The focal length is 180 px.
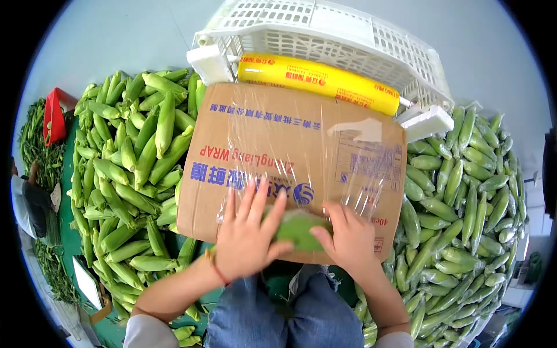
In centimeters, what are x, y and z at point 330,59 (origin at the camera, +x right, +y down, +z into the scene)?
(12.2, -30.5, 39.6)

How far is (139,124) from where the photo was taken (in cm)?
48.9

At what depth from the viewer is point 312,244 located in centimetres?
27.7

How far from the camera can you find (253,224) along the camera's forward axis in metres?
0.26

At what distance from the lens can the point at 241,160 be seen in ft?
1.09

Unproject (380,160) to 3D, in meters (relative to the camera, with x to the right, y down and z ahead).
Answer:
(0.212, -0.031, 0.356)

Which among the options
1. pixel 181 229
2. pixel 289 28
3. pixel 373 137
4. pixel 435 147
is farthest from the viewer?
pixel 435 147

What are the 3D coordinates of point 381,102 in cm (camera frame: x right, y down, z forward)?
(24.4, -17.9, 37.8)

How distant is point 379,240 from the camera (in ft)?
1.11

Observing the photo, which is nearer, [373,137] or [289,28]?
[289,28]

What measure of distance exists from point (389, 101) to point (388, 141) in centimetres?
11.6

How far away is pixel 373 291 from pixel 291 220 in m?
0.20

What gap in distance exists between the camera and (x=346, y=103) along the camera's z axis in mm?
371

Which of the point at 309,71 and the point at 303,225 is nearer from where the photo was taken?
the point at 303,225

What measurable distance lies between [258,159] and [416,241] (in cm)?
61.9

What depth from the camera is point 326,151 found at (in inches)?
13.74

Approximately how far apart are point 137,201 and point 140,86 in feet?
1.47

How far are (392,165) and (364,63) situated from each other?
277 mm

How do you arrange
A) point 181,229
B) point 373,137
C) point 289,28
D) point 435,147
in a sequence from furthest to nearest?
point 435,147 → point 373,137 → point 181,229 → point 289,28

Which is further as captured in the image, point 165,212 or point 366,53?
point 165,212

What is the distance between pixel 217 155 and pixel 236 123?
0.07 metres

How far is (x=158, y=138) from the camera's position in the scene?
1.442 feet

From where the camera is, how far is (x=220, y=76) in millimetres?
329
